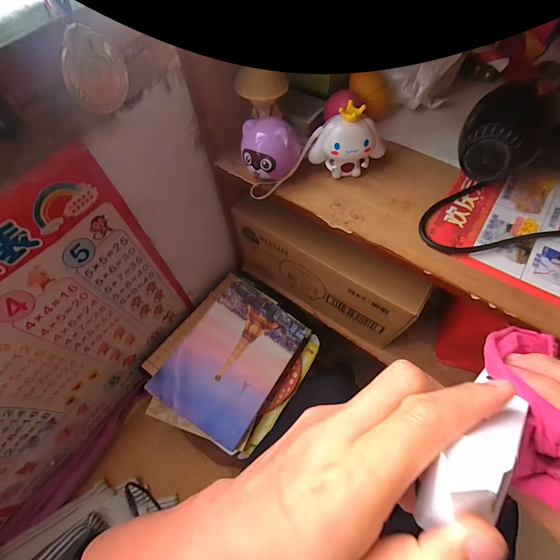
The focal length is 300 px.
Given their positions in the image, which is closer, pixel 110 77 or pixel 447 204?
pixel 110 77

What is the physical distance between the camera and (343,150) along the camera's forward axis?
341 mm

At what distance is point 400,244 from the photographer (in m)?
0.336

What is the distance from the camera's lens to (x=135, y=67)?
30.1 cm

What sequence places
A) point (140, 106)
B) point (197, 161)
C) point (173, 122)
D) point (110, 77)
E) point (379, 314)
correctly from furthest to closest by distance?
point (379, 314), point (197, 161), point (173, 122), point (140, 106), point (110, 77)

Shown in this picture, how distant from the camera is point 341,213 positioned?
0.361 m

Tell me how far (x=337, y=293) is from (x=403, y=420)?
1.209ft

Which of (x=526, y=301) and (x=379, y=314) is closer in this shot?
(x=526, y=301)

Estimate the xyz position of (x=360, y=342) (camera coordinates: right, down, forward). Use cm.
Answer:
(15.9, 12.4, 58.6)

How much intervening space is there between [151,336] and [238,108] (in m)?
0.428

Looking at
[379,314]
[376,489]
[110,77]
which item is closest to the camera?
[376,489]

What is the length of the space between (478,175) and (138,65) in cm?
37.3

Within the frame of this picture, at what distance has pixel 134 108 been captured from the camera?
0.320 m

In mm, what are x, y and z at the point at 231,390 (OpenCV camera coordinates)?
(-86, 194, 523)

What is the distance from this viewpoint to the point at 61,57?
0.249 meters

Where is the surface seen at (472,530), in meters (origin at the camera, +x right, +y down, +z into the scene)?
(0.073, 0.095, 0.113)

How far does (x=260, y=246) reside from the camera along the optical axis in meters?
0.541

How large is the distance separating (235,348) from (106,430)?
0.992 feet

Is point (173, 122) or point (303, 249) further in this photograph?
point (303, 249)

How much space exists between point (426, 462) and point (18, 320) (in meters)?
0.404

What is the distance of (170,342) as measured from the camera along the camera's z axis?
23.65 inches

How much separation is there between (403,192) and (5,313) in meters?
0.464

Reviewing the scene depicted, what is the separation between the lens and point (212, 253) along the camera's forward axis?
0.579 meters
